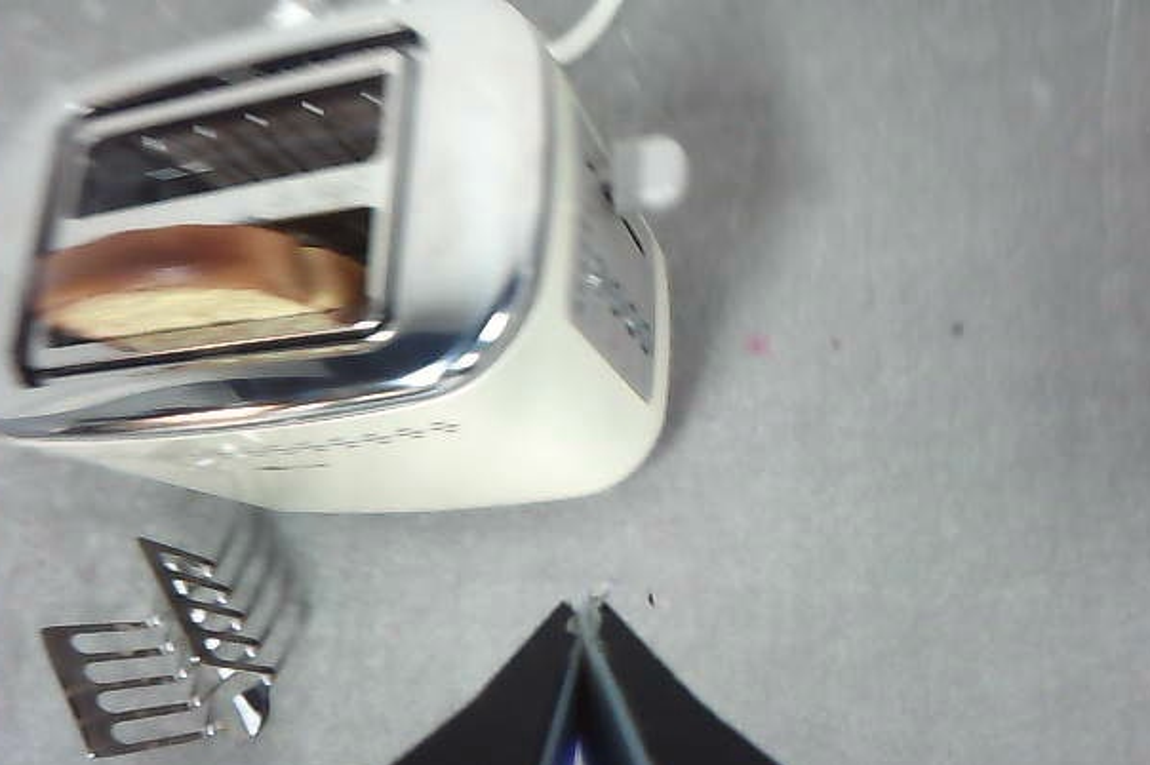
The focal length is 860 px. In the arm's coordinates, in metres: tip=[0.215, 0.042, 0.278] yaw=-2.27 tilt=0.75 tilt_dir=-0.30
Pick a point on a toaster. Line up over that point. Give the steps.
Toaster: at (416, 137)
Going straight down, the gripper lands at: (798, 694)
Offset right in the picture ≈ -0.090 m
Offset up in the picture ≈ 0.166 m
Picture right, in the arm's axes = (cos(yaw), sin(yaw)) = (cos(-2.27), sin(-2.27)) = (-0.644, -0.765)
Picture up, in the arm's axes = (-sin(yaw), cos(yaw)) = (0.765, -0.644)
Move = offset right × picture right + offset up × picture up = -0.090 × (-0.644, -0.765) + 0.166 × (0.765, -0.644) = (0.185, -0.038) m
New position = tip + move = (0.215, 0.042) + (0.185, -0.038) = (0.400, 0.004) m
Distance to move = √(0.185² + (-0.038)²) = 0.189 m
Lined up already (within 0.02 m)? 0.189 ≥ 0.02, so no
